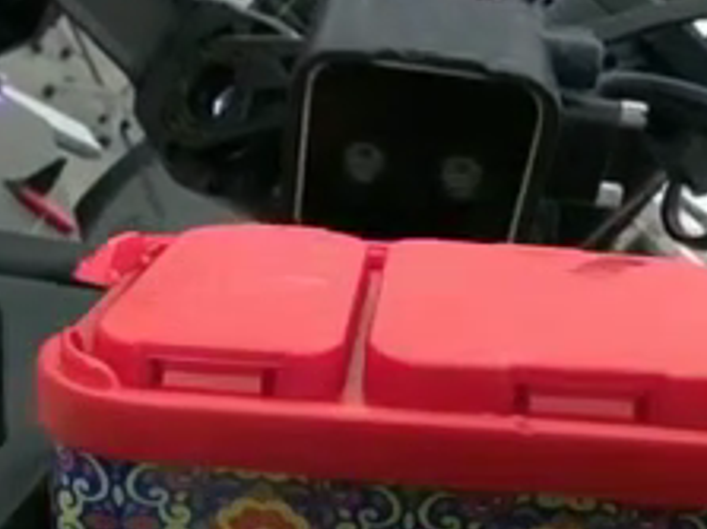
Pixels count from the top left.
Nearer to camera: the point at column 619, row 486, or the point at column 499, row 96? point at column 619, row 486
Tell me how far into the scene the point at column 508, row 201 sits, measured from the camera. In cm, please. Round it. Digits only. 20
Say whether the point at column 343, row 121 is located less than 40 centimetres from the camera that shot this. True or false? true
Tell me how far into the scene the point at column 382, row 413 sits, measured from the camera. In cm, please. Round it. Digits only. 8
For this image, determine the depth of the point at column 581, row 508. In cm, please. Round it. Digits only. 8
I'd like the distance from the camera to the point at column 521, row 220. In cm, please. Round it. Digits only. 21
